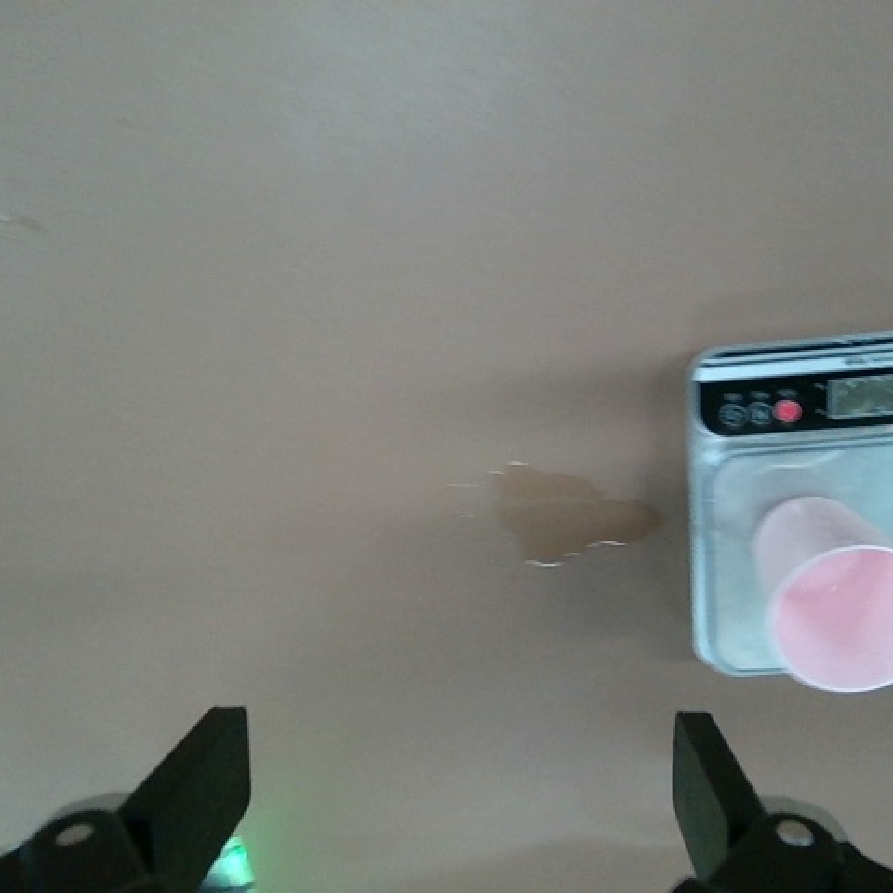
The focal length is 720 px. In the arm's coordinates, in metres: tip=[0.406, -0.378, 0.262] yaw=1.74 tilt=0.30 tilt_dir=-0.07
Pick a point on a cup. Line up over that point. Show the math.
Cup: pixel (879, 622)
Going straight down, the gripper lands at: (525, 388)
Error right in the picture ~ 0.179 m
Error up in the picture ~ -0.091 m
Picture right, in the arm's axes = (cos(yaw), sin(yaw)) = (cos(1.74), sin(1.74)) = (-0.168, 0.986)
Picture up, in the arm's axes = (-sin(yaw), cos(yaw)) = (-0.986, -0.168)
Move = error right * picture right + error up * picture up = 0.179 * (-0.168, 0.986) + (-0.091) * (-0.986, -0.168) = (0.060, 0.192) m
Goal = tip + move = (0.406, -0.378) + (0.060, 0.192) = (0.466, -0.186) m
Distance to move = sqrt(0.060**2 + 0.192**2) = 0.201 m
Lined up before the move (within 0.02 m)? 0.201 >= 0.02, so no
